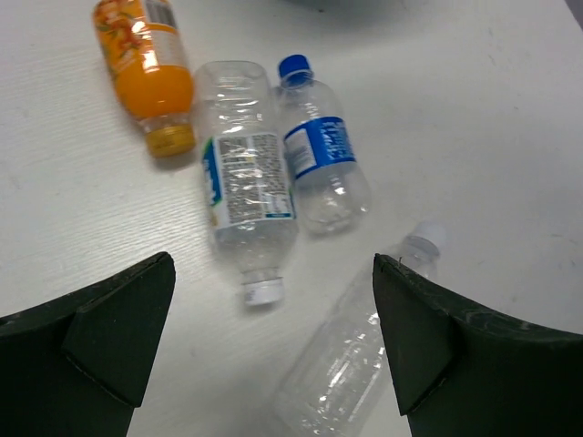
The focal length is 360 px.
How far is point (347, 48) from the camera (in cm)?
39.4
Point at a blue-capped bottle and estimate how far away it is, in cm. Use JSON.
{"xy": [320, 159], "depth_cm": 29.3}
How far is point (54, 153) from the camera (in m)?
0.294
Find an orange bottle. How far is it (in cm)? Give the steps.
Location: (150, 73)
Endpoints: (114, 85), (186, 63)
Span in the image = √((186 − 114)² + (85 − 63)²) = 75 px
Actual span ≈ 5.8 cm
Distance from the camera = focal length × actual span / span in the image = 360 × 5.8 / 75 = 27.8 cm
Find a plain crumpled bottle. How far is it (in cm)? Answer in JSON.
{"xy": [351, 359], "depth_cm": 31.8}
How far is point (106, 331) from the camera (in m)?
0.094
